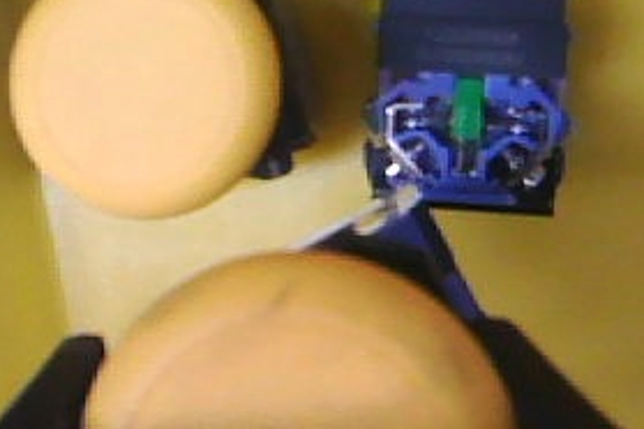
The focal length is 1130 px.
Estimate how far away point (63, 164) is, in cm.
15.8
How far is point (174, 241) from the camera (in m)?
0.236
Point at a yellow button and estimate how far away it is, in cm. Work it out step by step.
Pixel: (144, 65)
Edges: (10, 83), (280, 83)
Size in pixels = 280 - 10 = 270 px
True size ≈ 3.8 cm
Depth = focal length * true size / size in pixels = 1130 * 3.8 / 270 = 15.9 cm
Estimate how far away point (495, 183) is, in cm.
20.0
